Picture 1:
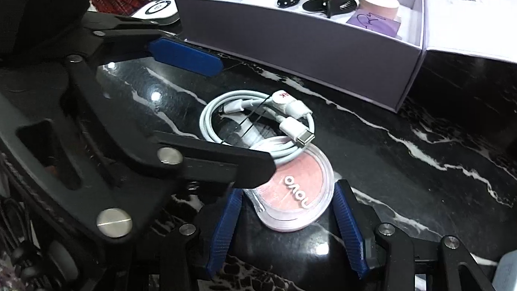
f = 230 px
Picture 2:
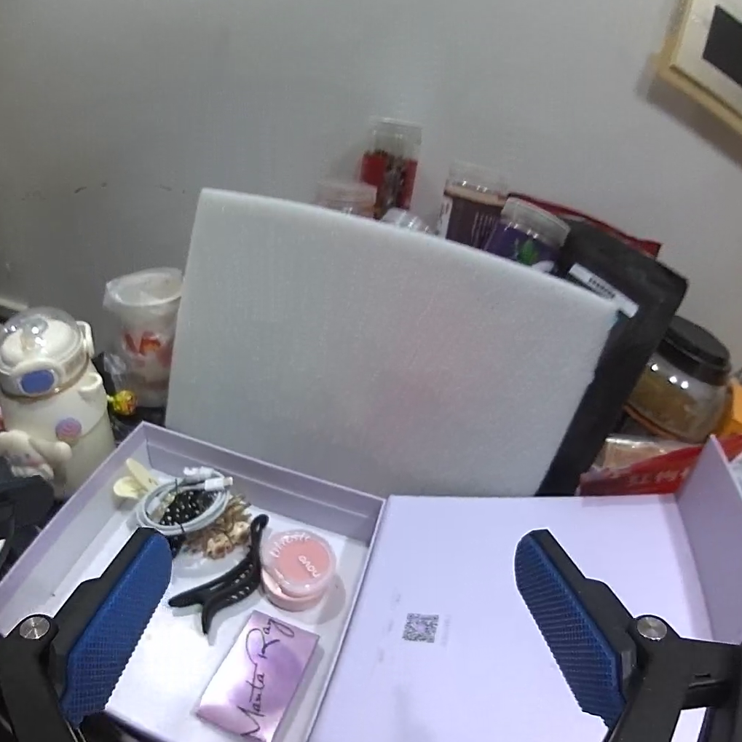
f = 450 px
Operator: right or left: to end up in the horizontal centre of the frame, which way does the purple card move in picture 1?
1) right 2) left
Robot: 2) left
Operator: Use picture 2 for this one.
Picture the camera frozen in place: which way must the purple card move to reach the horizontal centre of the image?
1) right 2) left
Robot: 1) right
